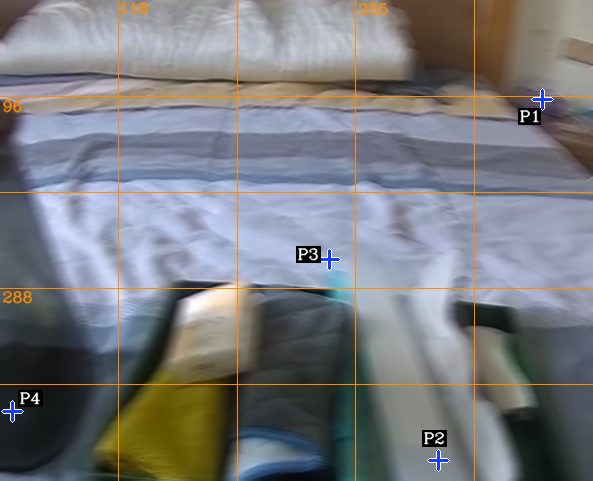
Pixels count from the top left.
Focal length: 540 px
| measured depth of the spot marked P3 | 56 centimetres |
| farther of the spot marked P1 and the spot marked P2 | the spot marked P1 |
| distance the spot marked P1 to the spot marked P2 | 171 centimetres |
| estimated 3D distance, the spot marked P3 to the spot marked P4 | 35 centimetres |
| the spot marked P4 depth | 30 centimetres |
